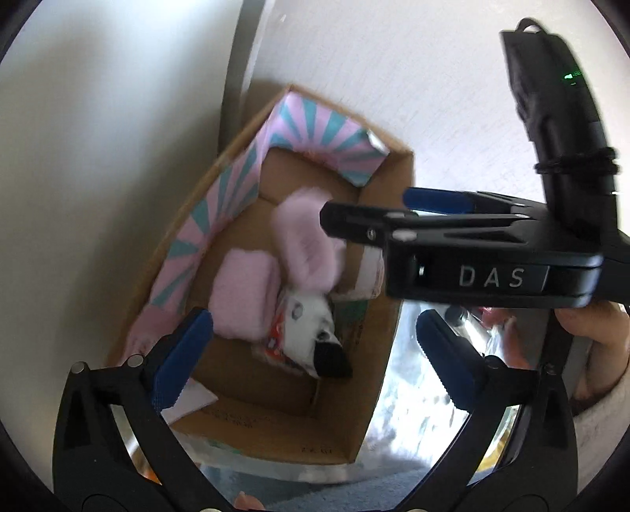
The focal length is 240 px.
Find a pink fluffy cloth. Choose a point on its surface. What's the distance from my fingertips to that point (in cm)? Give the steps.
Where the fingertips would meet: pixel (315, 312), depth ≈ 13.1 cm
Pink fluffy cloth: pixel (246, 286), depth ≈ 20.3 cm
Ahead = object depth − fingertip depth = 20.3 − 13.1 = 7.2 cm
Right of the fingertips ≈ -6.0 cm
Down from the fingertips ≈ -0.2 cm
Distance = √(ahead² + right² + down²) = √(7.2² + (-6.0)² + (-0.2)²) = 9.4 cm
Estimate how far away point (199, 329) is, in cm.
8.9
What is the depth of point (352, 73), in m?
0.20
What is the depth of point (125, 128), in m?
0.10
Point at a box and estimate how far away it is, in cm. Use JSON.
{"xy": [267, 413], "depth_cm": 18.5}
